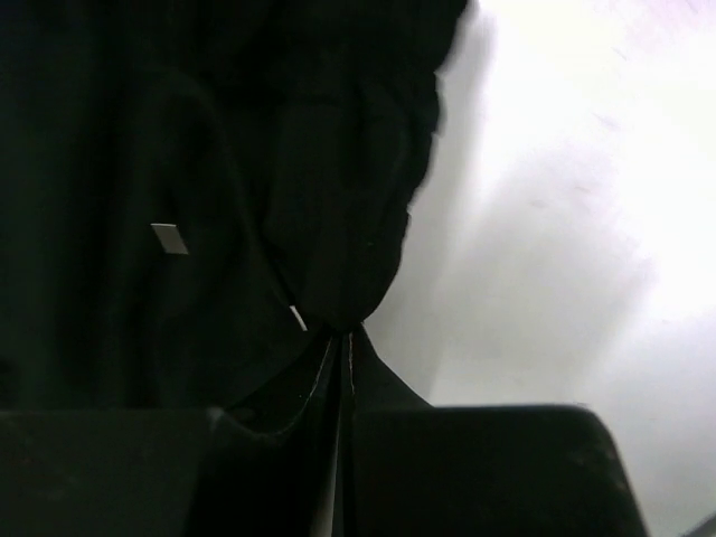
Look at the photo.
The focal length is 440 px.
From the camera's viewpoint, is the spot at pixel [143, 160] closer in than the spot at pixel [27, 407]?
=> yes
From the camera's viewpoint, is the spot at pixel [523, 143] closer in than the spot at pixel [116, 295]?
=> yes
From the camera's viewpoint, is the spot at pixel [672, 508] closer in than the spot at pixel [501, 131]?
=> no
